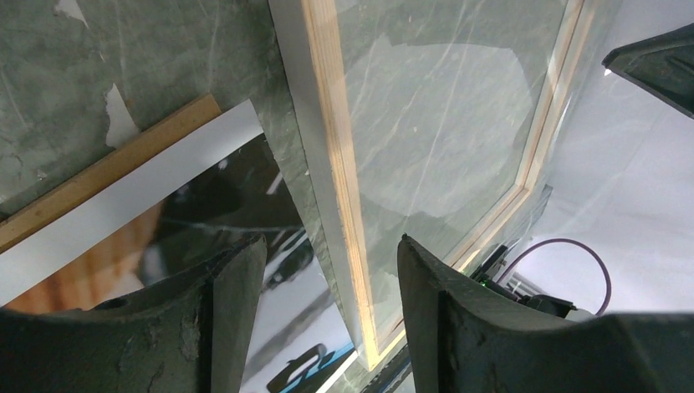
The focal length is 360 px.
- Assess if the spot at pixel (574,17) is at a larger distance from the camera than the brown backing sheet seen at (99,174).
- yes
